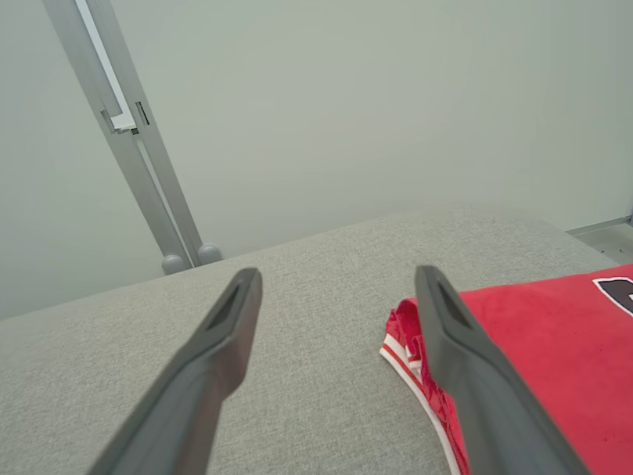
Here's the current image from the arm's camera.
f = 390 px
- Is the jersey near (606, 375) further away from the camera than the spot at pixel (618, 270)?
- Nope.
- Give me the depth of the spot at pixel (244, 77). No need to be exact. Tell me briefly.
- Looks like 60 cm.
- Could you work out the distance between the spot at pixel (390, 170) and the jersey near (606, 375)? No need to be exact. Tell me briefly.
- About 55 cm apart.
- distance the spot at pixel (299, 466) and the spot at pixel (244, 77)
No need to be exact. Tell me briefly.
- The distance is about 55 cm.
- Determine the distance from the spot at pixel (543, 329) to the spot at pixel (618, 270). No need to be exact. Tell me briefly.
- Around 11 cm.
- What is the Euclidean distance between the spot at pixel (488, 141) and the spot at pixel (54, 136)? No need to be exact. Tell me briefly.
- Somewhere around 73 cm.
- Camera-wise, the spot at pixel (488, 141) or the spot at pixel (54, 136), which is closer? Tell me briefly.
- The spot at pixel (54, 136), it seems.
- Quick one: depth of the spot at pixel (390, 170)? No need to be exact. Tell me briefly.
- Depth: 72 cm.
